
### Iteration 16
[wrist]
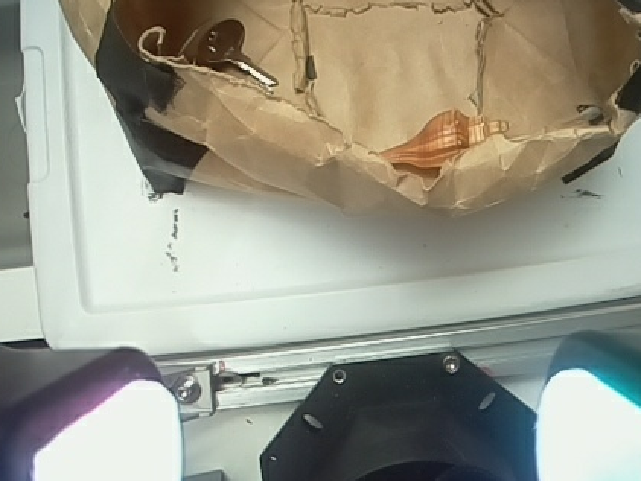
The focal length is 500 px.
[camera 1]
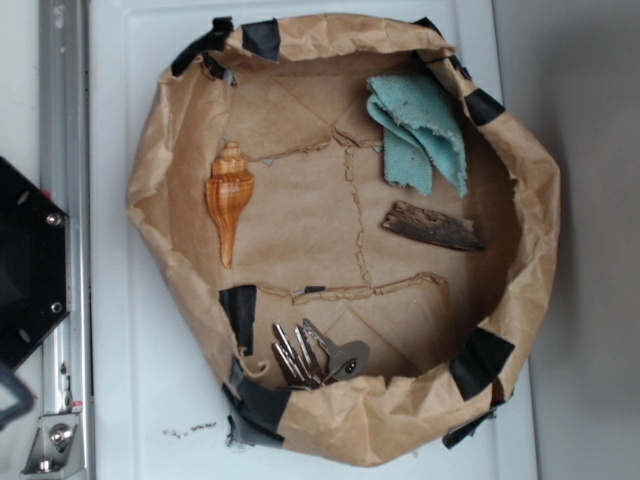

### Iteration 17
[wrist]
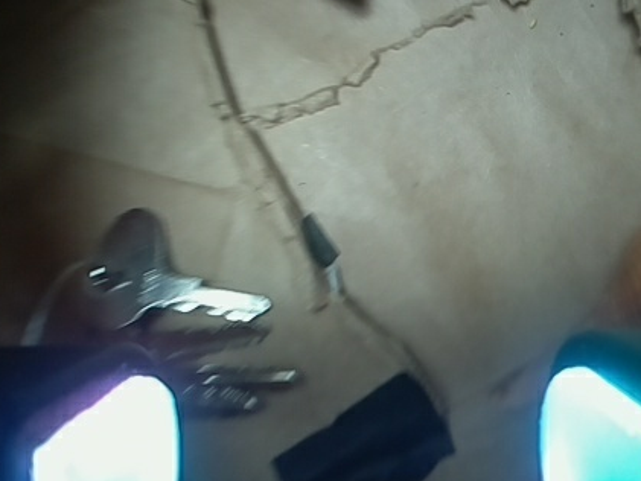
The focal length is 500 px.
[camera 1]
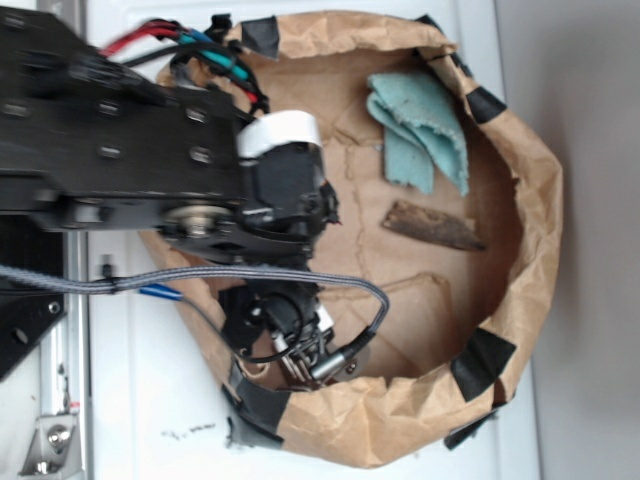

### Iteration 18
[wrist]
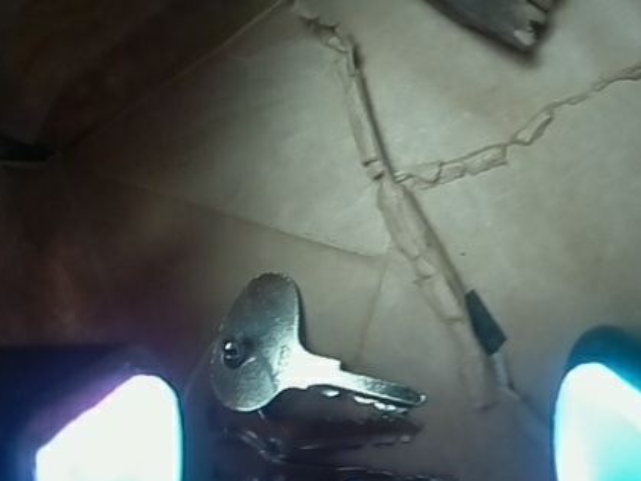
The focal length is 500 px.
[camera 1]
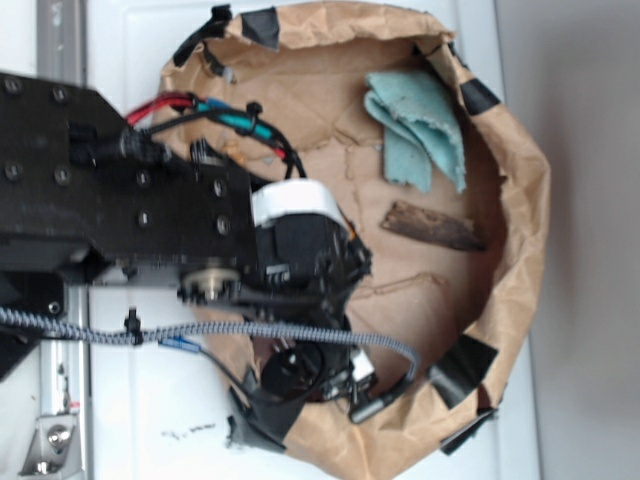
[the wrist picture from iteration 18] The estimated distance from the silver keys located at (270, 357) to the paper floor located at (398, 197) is 2 inches.
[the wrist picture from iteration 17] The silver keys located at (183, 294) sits 6 inches from the camera.
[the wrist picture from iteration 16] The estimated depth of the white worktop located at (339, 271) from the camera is 11 inches.
